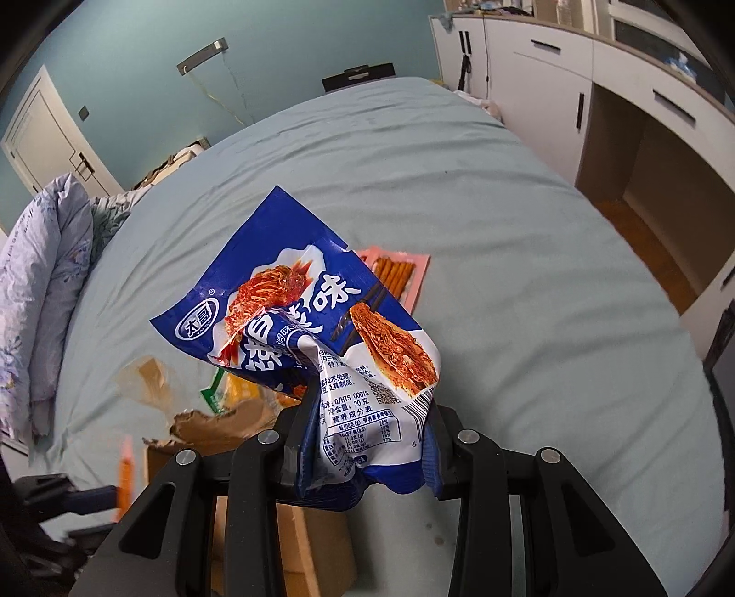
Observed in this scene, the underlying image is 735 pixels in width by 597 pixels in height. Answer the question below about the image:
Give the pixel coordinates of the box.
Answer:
(299, 542)

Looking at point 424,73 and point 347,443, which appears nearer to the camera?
point 347,443

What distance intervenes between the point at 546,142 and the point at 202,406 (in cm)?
128.7

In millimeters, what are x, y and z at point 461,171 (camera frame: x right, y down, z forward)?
(131, -202, 358)

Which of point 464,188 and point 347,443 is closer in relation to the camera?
point 347,443

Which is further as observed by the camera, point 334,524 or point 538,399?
point 538,399

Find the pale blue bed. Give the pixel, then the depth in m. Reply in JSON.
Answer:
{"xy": [506, 257], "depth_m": 0.273}

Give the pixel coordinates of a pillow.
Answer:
(42, 285)

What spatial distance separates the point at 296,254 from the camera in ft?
0.44

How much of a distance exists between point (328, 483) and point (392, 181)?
1.256ft

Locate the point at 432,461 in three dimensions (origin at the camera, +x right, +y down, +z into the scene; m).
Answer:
(0.019, 0.044, 0.077)

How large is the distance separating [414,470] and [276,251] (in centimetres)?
11.6

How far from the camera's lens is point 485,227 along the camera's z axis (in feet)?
0.98

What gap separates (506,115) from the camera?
950 mm

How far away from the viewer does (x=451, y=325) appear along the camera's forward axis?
251mm

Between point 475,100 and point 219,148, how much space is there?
1106 millimetres

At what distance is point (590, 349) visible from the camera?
8.00 inches

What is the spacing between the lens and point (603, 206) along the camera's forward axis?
0.86 metres

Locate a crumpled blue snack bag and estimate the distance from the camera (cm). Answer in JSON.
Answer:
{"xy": [294, 312], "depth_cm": 12.2}

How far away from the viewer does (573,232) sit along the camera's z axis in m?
0.27

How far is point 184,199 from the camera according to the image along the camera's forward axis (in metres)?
0.57
